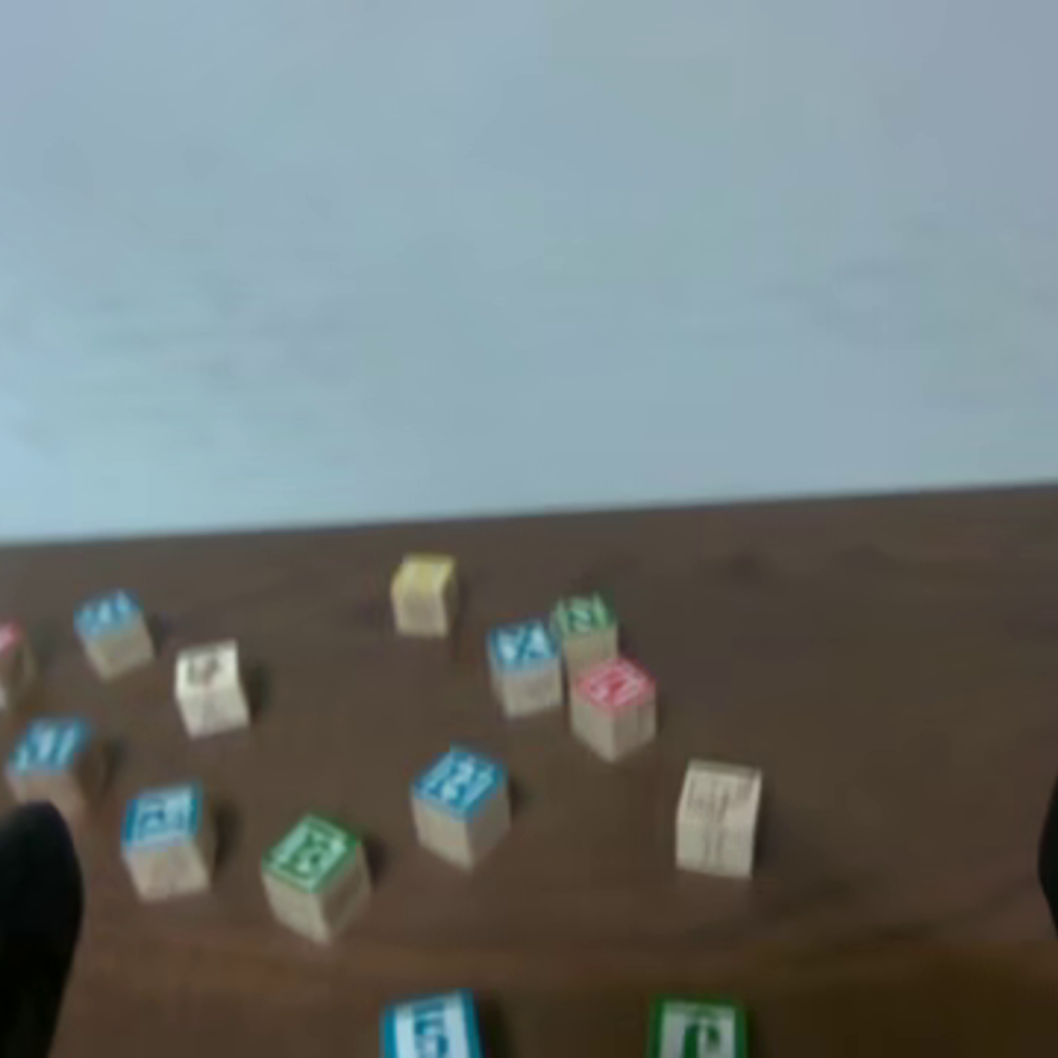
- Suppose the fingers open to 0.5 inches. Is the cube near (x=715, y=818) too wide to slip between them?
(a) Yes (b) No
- (a) Yes
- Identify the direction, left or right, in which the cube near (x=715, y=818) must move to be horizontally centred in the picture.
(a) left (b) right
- (a) left
